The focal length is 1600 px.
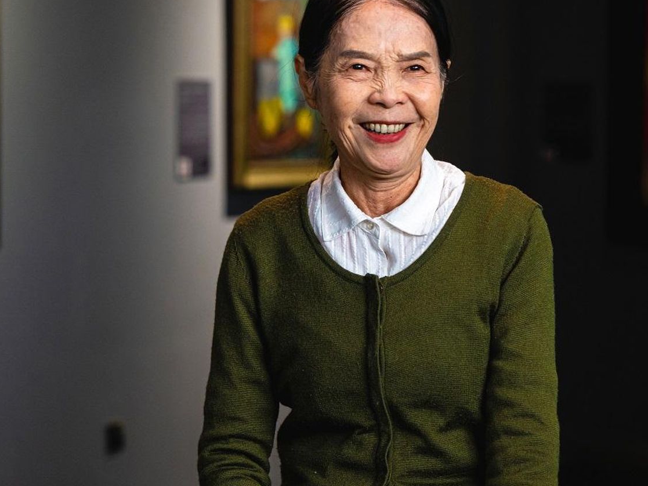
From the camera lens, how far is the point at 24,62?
504 centimetres

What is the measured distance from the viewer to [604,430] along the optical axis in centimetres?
709

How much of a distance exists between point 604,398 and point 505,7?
1807mm

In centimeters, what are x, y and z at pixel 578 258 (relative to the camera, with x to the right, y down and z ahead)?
(114, 7, 710)

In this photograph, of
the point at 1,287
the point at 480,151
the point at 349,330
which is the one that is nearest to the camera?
the point at 349,330

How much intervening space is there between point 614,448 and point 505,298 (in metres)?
5.32

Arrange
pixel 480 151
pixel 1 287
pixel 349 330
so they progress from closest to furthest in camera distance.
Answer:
1. pixel 349 330
2. pixel 1 287
3. pixel 480 151

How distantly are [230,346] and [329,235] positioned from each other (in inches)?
7.2

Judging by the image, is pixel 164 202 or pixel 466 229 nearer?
pixel 466 229

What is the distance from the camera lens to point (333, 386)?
6.21 feet

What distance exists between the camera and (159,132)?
18.1ft

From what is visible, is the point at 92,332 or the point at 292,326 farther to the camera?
the point at 92,332

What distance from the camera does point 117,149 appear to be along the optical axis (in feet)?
17.6

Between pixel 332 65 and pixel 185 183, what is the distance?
12.3 ft

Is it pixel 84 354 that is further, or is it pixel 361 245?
pixel 84 354

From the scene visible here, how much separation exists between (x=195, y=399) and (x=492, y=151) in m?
2.06

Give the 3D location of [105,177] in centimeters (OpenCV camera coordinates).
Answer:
(-72, -22, 534)

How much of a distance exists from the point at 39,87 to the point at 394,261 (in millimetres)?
3356

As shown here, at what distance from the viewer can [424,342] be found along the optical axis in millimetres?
1880

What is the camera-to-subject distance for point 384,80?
6.23 feet

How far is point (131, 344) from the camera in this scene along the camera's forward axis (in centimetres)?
549

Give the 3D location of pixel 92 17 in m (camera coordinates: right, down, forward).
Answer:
(-0.75, -0.73, 5.24)

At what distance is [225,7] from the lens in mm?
5705
